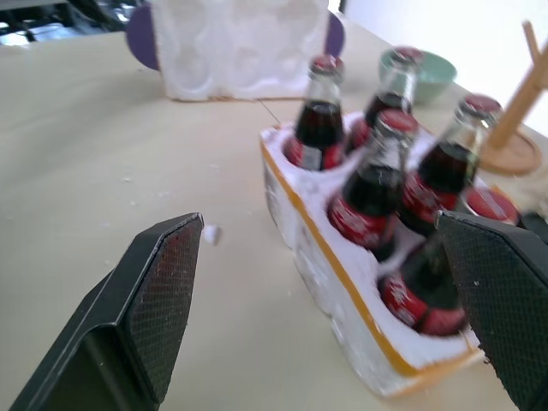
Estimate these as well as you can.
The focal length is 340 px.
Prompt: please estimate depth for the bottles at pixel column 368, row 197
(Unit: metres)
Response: Around 0.241 m.

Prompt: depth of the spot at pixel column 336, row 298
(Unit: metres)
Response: Around 0.266 m.

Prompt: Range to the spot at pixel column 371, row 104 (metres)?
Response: Around 0.325 m.

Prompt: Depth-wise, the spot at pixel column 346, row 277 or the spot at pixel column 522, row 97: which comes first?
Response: The spot at pixel column 346, row 277.

